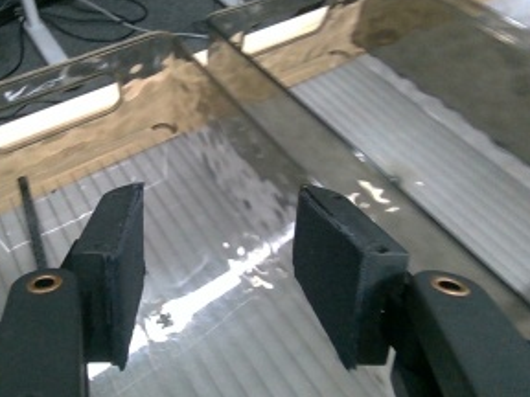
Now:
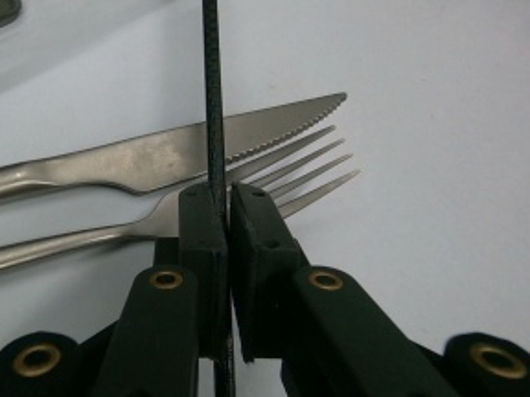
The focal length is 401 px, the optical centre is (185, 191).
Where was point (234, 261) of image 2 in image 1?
on the gripper
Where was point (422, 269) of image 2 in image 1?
out of view
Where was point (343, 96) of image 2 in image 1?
out of view
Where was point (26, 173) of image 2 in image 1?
out of view
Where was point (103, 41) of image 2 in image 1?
out of view
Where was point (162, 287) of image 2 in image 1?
on the gripper
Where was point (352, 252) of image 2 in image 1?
out of view
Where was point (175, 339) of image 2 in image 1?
on the gripper
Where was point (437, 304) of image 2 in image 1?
out of view
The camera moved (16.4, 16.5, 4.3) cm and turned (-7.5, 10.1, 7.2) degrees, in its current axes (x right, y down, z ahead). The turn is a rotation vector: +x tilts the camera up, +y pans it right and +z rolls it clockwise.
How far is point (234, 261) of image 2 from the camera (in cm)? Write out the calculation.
Same point in image 1: it moves with the camera, so can't triangulate
Depth by eye ≈ 9.0 cm
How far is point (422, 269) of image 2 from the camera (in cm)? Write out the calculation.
Same point in image 1: out of view, so can't triangulate
Depth by eye ≈ 13.6 cm
